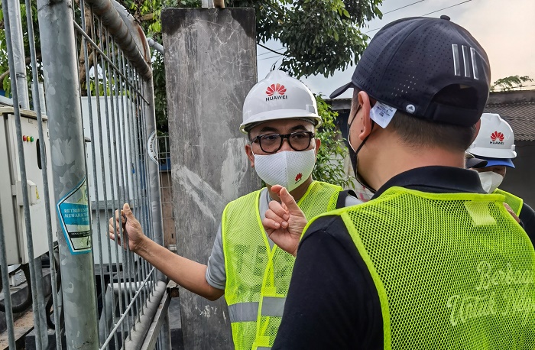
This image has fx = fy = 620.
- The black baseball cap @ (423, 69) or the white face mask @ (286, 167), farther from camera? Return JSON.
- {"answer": "white face mask"}
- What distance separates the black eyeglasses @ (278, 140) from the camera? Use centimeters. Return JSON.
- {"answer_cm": 153.6}
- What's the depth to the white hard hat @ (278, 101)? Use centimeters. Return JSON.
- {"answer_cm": 153.8}
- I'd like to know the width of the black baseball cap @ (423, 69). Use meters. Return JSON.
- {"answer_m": 0.155}
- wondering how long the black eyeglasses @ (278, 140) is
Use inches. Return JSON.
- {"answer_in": 6.1}
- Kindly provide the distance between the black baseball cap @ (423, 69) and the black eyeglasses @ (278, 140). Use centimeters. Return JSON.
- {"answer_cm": 62.0}
